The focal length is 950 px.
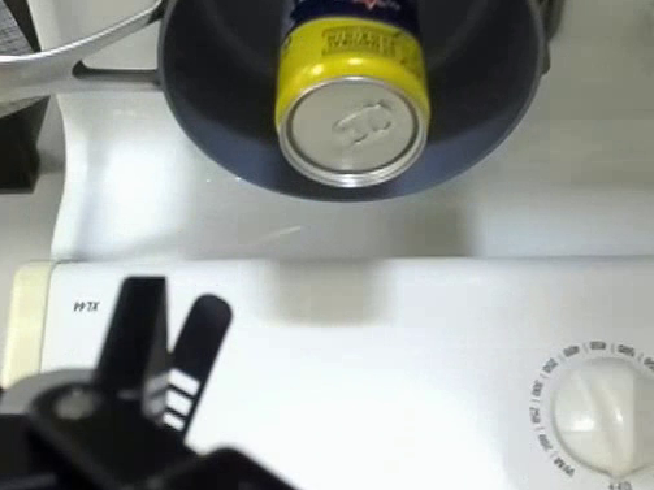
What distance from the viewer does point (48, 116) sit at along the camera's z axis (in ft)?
2.677

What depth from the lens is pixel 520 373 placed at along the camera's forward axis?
46.5 centimetres

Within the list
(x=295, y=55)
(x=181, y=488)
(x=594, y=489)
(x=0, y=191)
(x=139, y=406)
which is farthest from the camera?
(x=0, y=191)

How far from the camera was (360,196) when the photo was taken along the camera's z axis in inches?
18.25

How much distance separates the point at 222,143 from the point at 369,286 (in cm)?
10.7

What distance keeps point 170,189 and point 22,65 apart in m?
0.198

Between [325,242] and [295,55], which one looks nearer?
[295,55]

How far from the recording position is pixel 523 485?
17.38 inches

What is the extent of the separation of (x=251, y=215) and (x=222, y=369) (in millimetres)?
127

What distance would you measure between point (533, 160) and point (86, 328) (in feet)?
0.940

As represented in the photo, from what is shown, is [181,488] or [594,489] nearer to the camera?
[181,488]

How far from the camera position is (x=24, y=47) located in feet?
2.426

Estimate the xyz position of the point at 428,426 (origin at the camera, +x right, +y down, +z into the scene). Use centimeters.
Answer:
(4.6, 8.5, 45.6)

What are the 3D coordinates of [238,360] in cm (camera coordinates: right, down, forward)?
(-4.5, 5.8, 47.6)

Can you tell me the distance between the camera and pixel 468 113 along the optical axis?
46.5 cm

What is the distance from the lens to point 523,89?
426mm

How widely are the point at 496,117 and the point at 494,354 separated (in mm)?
114

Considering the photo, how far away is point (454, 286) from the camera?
49.0 cm

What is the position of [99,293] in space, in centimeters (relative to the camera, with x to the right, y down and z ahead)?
(-11.8, 2.5, 48.7)

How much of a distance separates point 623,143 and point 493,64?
165 millimetres

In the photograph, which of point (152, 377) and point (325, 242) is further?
point (325, 242)

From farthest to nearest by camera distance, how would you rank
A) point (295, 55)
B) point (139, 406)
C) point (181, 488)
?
point (295, 55)
point (139, 406)
point (181, 488)

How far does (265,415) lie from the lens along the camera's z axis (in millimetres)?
464
